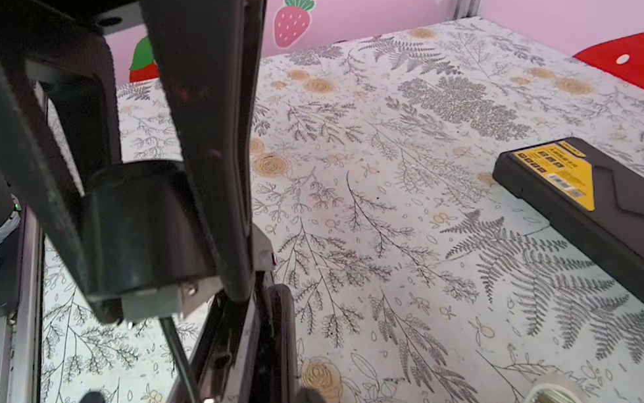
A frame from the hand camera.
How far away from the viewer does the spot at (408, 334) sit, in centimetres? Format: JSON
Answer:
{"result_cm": 34.5}
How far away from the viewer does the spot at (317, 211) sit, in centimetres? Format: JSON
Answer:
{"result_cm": 42.7}
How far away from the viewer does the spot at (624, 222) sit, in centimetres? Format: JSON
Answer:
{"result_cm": 42.0}
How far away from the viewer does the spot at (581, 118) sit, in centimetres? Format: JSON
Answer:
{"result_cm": 58.7}
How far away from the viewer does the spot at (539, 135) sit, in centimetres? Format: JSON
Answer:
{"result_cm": 55.5}
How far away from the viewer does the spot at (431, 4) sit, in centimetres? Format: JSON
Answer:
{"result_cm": 84.8}
